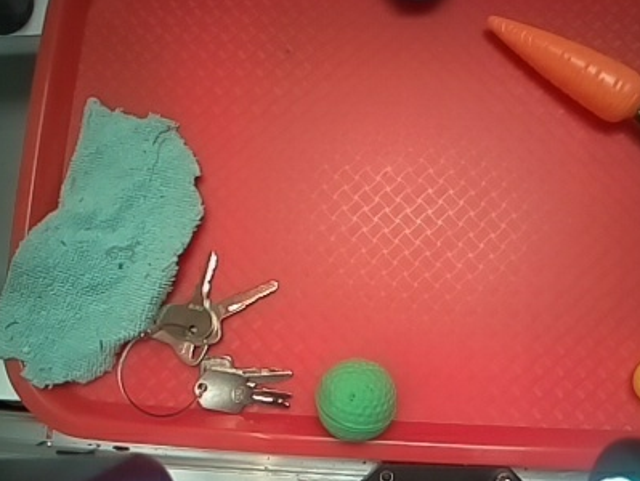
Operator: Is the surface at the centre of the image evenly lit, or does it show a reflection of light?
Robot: It shows a reflection of light
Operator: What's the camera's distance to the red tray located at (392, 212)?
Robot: ~307 mm
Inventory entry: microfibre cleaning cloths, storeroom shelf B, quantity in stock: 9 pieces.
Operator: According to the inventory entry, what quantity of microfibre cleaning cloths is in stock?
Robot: 9 pieces
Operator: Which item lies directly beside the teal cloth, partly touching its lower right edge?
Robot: A ring of keys
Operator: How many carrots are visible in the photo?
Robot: One
